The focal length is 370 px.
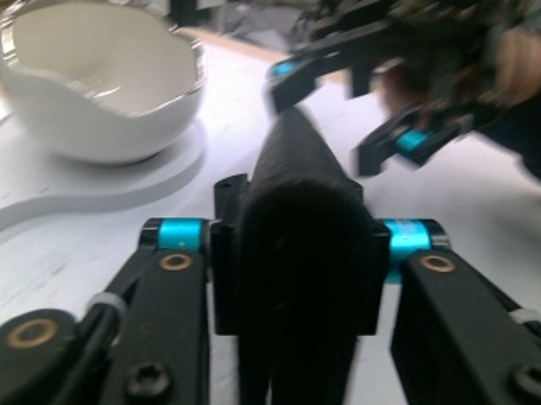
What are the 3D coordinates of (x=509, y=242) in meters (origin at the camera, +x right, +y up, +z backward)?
(0.189, -0.031, -0.298)

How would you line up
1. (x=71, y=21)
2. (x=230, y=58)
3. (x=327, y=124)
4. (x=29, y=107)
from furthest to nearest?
(x=230, y=58)
(x=327, y=124)
(x=71, y=21)
(x=29, y=107)

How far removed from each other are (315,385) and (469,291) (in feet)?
0.12

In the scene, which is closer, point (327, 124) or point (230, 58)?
point (327, 124)

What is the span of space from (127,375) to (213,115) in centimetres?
35.7

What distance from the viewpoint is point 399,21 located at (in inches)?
8.32

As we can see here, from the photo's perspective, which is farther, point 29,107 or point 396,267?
point 29,107

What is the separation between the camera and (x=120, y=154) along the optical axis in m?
0.24

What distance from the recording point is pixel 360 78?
241 millimetres

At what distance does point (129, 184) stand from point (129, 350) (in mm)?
219

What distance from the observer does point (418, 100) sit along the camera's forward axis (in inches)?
8.76

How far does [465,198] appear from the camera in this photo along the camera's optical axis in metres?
0.34

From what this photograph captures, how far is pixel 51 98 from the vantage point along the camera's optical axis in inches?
8.01

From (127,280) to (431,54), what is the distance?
204 mm

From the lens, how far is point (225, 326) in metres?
0.09

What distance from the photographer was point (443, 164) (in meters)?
0.38

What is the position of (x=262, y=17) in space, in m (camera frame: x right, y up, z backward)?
(-0.073, 1.654, -3.268)
